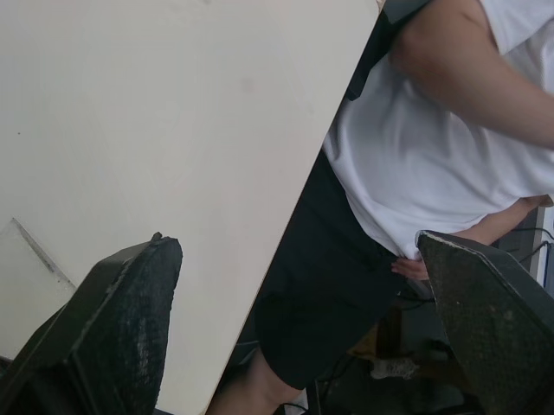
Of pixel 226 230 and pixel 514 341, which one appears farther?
pixel 226 230

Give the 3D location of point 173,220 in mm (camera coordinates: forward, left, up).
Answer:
(180, 56, -7)

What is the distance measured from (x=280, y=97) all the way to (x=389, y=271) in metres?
0.48

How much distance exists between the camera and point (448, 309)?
0.281ft

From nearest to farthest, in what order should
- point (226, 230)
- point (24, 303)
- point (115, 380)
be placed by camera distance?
point (115, 380) < point (24, 303) < point (226, 230)

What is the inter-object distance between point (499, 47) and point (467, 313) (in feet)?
1.59

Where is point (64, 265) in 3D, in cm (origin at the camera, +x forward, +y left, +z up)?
(14.9, 9.5, -2.6)

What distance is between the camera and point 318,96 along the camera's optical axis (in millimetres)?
274

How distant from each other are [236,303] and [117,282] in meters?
0.15

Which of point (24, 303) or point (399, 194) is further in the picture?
point (399, 194)

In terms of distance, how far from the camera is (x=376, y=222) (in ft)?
1.92

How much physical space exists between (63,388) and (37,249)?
0.11 m

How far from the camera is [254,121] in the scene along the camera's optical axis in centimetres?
22.7

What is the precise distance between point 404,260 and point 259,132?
1.587 feet

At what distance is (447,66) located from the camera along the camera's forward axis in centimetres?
42.3

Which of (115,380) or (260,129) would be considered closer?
(115,380)

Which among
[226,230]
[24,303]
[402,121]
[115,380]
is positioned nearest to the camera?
[115,380]

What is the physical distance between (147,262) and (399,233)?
1.841ft

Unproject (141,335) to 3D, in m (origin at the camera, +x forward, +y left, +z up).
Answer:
(0.071, 0.029, -0.027)

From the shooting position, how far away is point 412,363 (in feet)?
3.81

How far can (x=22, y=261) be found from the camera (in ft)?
0.46

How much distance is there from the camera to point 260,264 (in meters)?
0.22

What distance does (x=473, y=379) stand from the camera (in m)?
0.07
